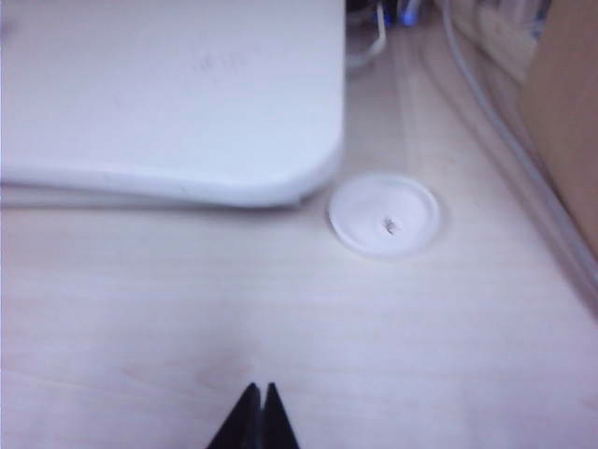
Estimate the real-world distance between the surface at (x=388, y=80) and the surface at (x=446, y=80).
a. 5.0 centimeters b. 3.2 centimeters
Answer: a. 5.0 centimeters
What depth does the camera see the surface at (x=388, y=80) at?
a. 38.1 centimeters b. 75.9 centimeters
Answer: a. 38.1 centimeters
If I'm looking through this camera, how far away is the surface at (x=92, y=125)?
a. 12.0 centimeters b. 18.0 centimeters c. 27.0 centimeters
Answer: c. 27.0 centimeters
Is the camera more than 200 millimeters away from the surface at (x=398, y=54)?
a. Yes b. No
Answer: a. Yes
